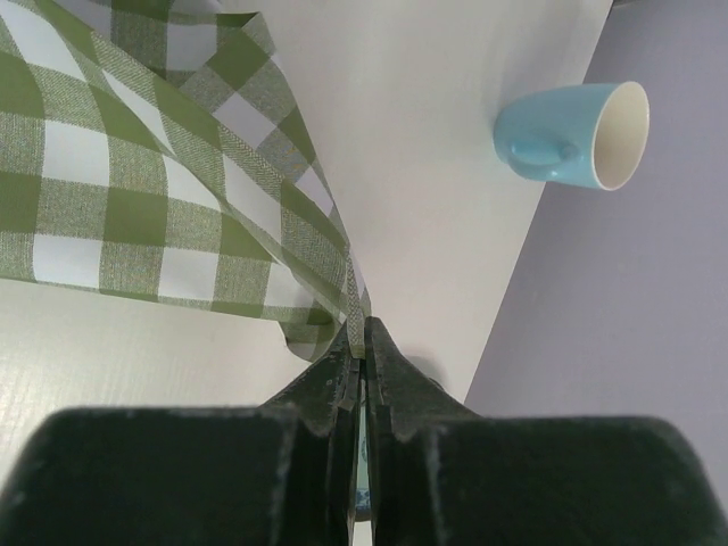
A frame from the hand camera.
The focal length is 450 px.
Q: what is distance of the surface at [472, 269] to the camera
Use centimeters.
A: 44.3 cm
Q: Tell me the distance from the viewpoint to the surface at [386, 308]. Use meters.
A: 0.389 m
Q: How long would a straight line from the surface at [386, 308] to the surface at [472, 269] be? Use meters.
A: 0.110 m
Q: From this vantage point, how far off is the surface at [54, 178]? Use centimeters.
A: 20.5 cm
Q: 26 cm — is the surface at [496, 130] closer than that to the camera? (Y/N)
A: N
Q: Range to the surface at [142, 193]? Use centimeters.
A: 22.0 cm
